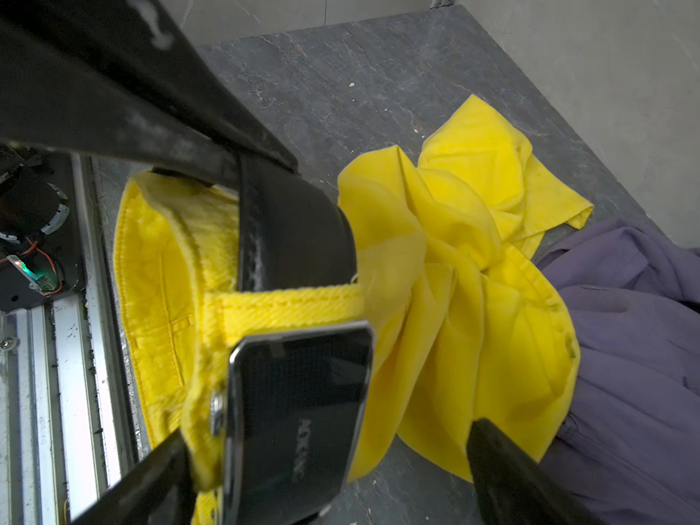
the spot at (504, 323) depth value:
27.0 centimeters
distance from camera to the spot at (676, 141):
41.6 centimeters
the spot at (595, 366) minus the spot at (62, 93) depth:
19.7 centimeters
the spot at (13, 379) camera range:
25.8 centimeters
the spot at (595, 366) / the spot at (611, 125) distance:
41.3 centimeters
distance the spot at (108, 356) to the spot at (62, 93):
30.7 centimeters
